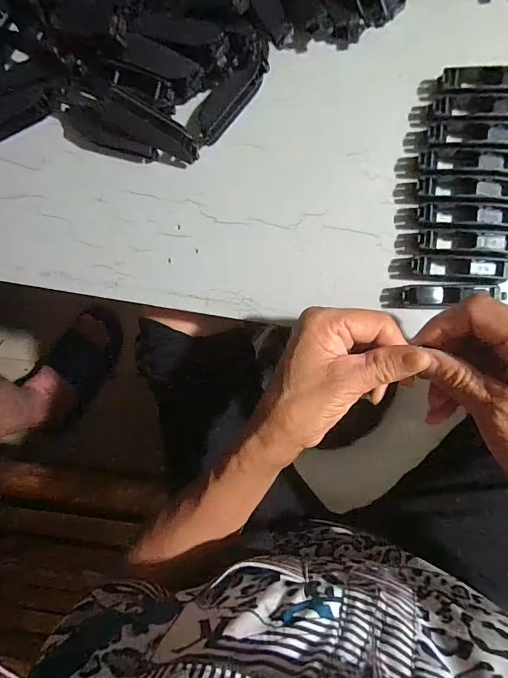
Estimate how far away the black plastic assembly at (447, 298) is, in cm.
28.7
